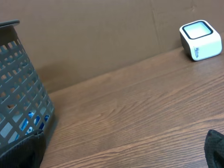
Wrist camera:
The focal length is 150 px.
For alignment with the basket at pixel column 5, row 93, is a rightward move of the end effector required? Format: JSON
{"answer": false}
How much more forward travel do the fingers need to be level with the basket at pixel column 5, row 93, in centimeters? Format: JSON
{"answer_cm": 17}
